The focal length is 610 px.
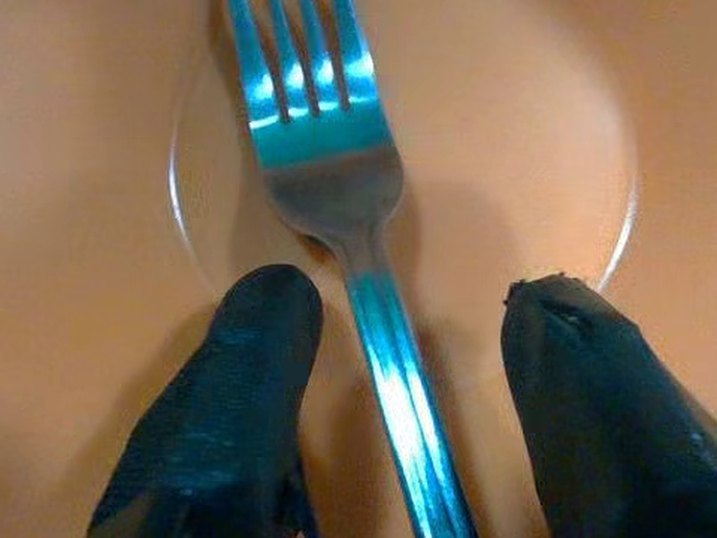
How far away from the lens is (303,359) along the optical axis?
3.31 inches

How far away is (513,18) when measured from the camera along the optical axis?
0.128 meters

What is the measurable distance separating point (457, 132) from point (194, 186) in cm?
5.9

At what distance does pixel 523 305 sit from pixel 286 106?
59 mm

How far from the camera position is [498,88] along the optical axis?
0.435ft

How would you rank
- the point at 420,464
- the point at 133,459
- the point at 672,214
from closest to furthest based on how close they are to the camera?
the point at 133,459, the point at 420,464, the point at 672,214

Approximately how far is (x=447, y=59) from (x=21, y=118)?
0.089 m

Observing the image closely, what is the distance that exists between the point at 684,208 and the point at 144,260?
112 millimetres

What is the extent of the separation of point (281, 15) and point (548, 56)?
0.189 feet

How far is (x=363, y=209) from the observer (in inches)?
4.58

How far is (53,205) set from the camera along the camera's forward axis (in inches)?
4.33

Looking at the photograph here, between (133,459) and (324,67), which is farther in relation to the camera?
(324,67)

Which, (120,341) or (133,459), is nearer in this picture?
(133,459)

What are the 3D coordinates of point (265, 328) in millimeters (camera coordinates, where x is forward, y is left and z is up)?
(84, 13, -8)

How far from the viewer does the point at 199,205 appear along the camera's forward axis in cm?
12.5

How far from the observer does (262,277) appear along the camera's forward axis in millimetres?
94

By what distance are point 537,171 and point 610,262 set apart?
25 millimetres

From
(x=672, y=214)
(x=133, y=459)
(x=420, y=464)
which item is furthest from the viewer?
(x=672, y=214)

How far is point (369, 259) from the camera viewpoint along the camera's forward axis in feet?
0.379

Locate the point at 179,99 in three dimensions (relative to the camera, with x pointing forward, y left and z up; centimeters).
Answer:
(12.7, 3.7, 3.6)

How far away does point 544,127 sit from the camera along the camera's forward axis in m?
0.129

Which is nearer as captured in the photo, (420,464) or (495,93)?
(420,464)

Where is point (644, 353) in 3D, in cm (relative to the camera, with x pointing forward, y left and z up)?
(7.8, -3.7, -1.1)
